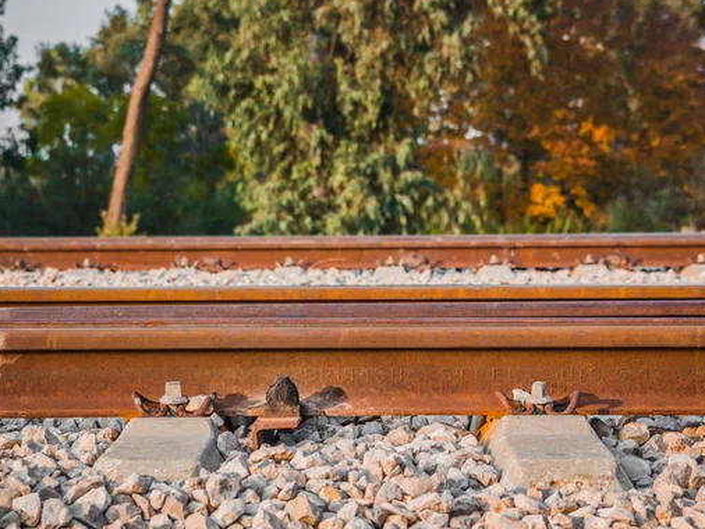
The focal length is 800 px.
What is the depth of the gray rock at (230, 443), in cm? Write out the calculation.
Opposite edges: (222, 432), (232, 457)
Real size: about 9.9 cm
Size in the image = sqrt((232 - 222)^2 + (457 - 432)^2) = 27 px
Depth = focal length * real size / size in the image = 800 * 9.9 / 27 = 293.3 cm
